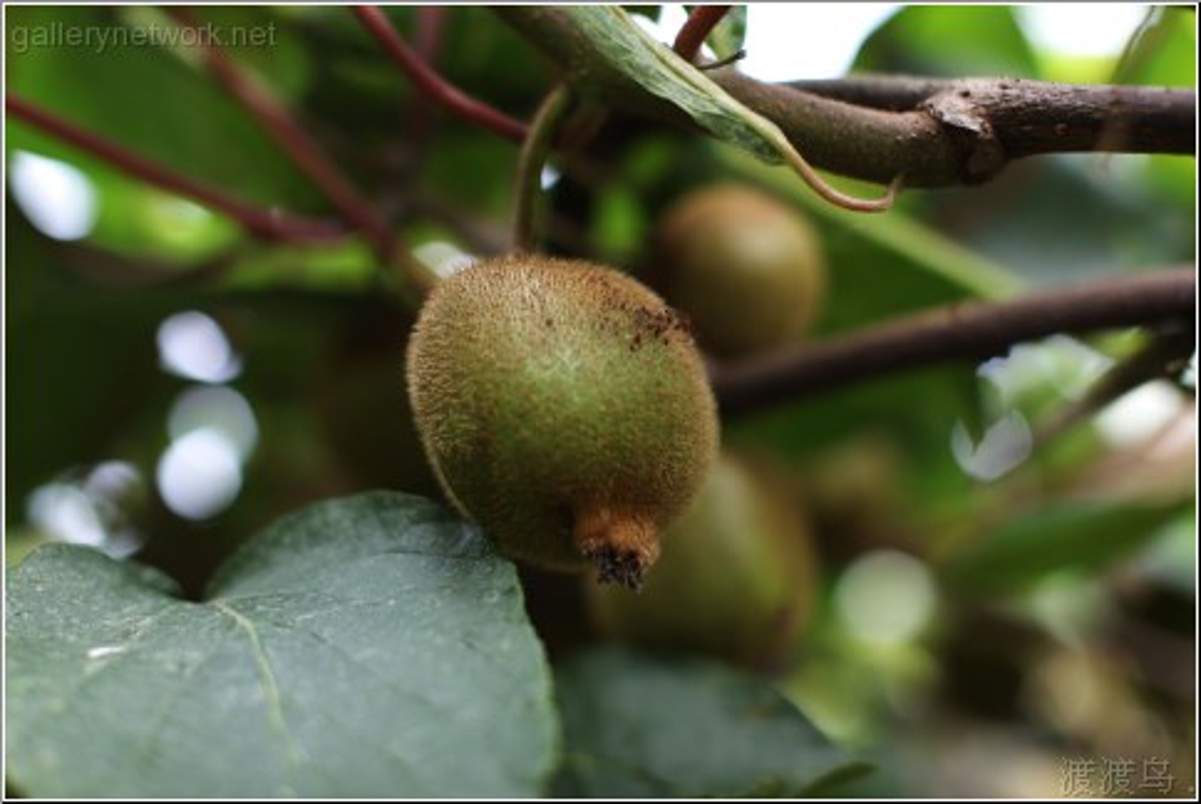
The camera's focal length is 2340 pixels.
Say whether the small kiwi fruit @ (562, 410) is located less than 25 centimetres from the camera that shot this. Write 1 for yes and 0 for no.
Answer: 0
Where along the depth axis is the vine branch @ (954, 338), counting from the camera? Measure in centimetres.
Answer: I'd estimate 39.7 centimetres.
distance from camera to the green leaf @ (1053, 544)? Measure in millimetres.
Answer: About 513 millimetres from the camera.
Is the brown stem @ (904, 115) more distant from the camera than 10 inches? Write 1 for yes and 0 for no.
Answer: 1
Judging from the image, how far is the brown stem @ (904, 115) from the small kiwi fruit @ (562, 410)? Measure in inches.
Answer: That's roughly 2.5 inches.
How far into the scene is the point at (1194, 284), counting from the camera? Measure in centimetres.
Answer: Roughly 37.3 centimetres.
